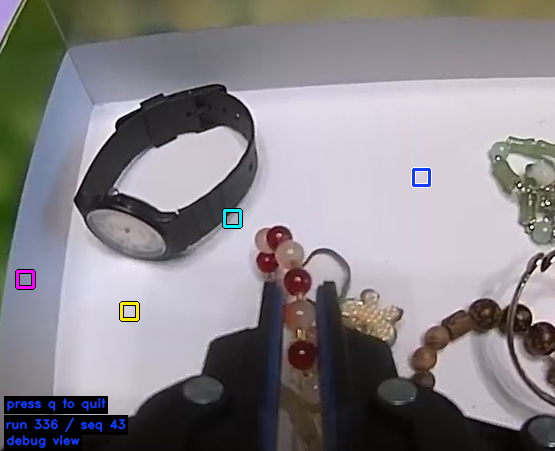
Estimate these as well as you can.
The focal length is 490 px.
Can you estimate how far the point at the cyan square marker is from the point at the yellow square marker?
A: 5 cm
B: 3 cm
A
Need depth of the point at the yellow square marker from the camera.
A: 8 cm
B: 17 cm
B
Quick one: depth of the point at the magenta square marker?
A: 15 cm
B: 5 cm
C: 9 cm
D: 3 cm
A
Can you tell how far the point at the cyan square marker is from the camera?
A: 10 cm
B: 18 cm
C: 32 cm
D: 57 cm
B
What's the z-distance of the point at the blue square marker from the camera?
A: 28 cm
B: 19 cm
B
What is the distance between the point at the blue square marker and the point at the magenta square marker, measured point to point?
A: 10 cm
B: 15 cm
B
